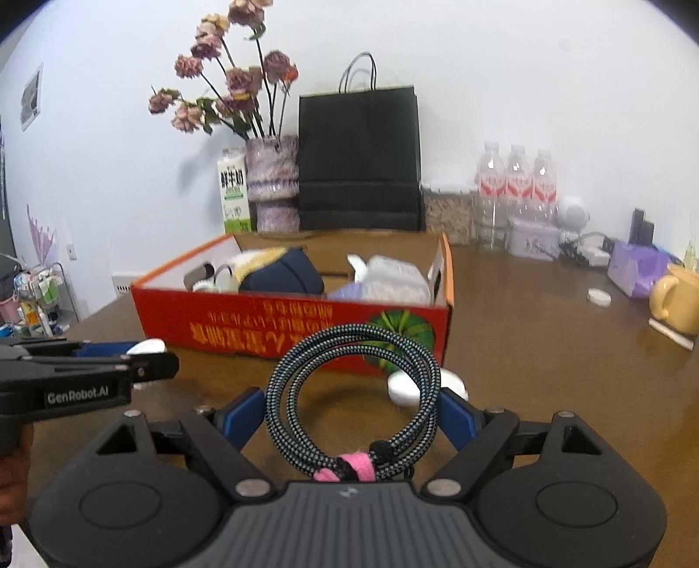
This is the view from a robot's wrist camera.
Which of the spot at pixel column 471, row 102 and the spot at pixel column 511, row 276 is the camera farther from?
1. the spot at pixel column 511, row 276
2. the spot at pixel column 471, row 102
2.
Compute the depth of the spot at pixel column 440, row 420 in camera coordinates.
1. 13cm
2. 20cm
1.
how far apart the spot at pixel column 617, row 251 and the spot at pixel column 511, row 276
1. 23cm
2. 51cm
1.
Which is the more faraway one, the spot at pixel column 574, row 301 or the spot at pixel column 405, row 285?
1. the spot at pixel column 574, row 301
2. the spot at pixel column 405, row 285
1.
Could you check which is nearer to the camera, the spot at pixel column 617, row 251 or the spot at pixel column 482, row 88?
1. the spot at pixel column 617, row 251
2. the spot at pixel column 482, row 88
1.
